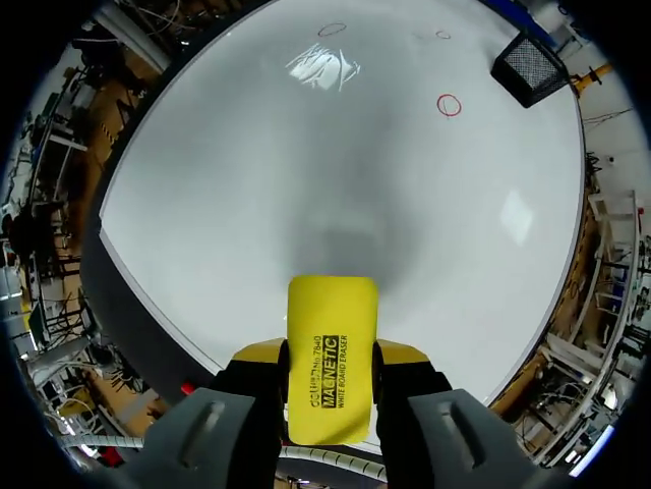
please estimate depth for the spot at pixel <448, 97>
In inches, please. 6.0 in from the camera.
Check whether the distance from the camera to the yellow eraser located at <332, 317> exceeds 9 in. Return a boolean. false
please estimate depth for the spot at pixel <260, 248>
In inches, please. That's 6.5 in.
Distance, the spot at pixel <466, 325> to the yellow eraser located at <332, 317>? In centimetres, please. Estimated: 14.6 cm.
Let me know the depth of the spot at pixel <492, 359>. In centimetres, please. Close to 16.3 cm.
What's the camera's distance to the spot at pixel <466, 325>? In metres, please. 0.162 m from the camera.
